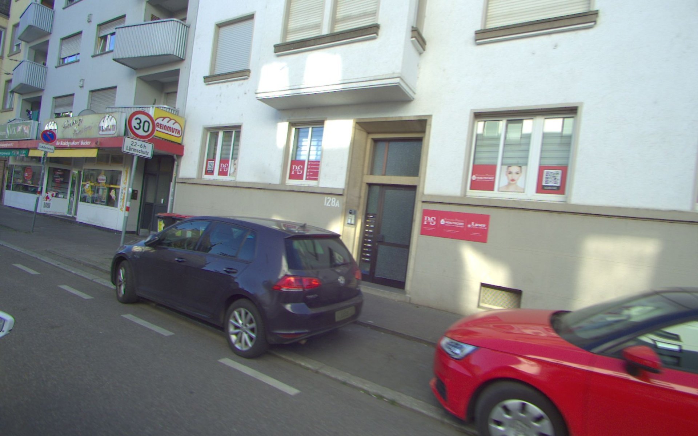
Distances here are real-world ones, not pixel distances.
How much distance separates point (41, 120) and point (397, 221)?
19.6 meters

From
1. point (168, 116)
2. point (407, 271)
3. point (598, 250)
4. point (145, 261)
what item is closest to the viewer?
point (145, 261)

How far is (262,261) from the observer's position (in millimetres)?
3992

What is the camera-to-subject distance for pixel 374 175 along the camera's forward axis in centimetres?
865

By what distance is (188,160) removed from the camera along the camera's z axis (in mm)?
11468

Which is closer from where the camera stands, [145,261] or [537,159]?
[145,261]

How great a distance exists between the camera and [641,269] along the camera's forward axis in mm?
5458

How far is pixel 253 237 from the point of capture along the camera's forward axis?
4.15 meters

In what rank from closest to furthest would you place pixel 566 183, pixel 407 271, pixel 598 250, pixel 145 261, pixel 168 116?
pixel 145 261 → pixel 598 250 → pixel 566 183 → pixel 407 271 → pixel 168 116

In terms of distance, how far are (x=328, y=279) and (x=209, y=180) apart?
27.8ft

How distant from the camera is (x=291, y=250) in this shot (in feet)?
13.0

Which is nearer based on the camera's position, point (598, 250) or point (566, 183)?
point (598, 250)

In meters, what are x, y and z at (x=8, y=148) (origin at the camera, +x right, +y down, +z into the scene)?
(-15.76, -3.52, 16.54)

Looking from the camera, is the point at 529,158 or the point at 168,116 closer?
the point at 529,158

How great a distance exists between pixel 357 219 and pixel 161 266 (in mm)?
4701

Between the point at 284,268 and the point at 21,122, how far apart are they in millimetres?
20862

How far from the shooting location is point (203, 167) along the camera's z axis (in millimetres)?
11327

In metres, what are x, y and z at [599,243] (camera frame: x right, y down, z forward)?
(3.98, 0.24, 5.74)

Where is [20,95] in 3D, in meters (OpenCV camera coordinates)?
(-17.51, -6.78, 19.04)

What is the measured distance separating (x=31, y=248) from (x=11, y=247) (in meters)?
0.37

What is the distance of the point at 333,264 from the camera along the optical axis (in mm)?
4328

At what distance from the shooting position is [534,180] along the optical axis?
6.49 meters

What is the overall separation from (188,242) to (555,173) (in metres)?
6.05
